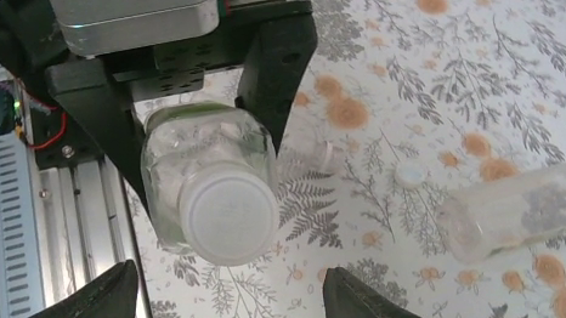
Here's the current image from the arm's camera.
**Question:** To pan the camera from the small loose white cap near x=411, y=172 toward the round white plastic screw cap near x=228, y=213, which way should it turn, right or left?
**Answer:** left

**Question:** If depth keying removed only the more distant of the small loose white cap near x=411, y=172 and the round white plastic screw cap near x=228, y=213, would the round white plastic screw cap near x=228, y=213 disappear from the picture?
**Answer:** no

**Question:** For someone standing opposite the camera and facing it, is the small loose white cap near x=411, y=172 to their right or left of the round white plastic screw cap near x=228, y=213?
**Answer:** left

